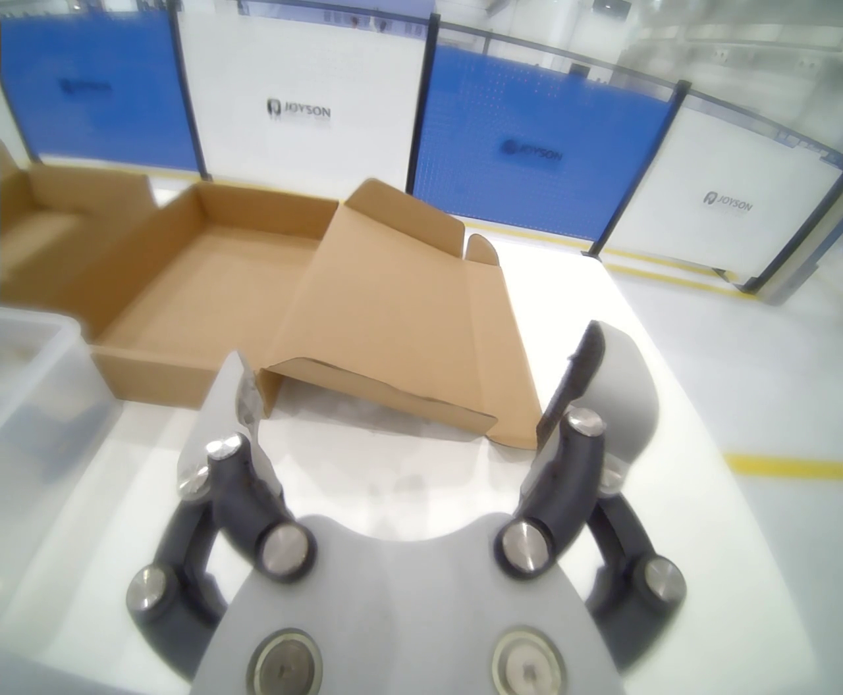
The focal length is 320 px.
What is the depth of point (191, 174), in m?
2.295
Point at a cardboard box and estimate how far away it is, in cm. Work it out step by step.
Location: (361, 297)
Edge pixels: (86, 269), (514, 321)
Size in pixels = sqrt((514 - 86)^2 + (321 - 269)^2) = 431 px
Physical size: about 48.5 cm
Depth = focal length * physical size / size in pixels = 320 * 48.5 / 431 = 36.0 cm
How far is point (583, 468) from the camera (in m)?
0.065
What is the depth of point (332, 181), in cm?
227.7
